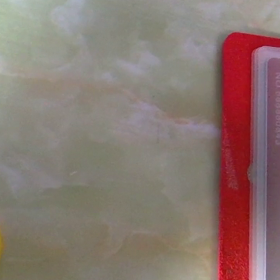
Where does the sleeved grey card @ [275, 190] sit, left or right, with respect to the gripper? Right, I think.
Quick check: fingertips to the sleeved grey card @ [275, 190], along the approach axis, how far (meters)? 0.019 meters ahead.
